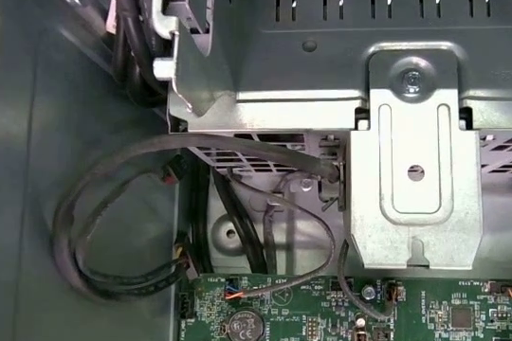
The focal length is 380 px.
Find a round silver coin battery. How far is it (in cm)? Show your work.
Position in the image: (243, 328)
Edges: (232, 314), (258, 340)
Span in the image = √((258 - 232)² + (340 - 314)²) = 37 px
Real span ≈ 2.1 cm
Depth = focal length · real span / span in the image = 380 · 2.1 / 37 = 21.6 cm
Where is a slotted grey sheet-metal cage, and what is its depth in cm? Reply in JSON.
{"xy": [301, 37], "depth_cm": 13.0}
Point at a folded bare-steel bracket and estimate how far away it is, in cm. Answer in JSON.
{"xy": [414, 170], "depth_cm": 13.0}
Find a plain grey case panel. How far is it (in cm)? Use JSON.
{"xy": [45, 340], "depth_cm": 11.5}
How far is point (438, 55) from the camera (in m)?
0.130
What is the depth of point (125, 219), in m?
0.164
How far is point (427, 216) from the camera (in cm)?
12.8
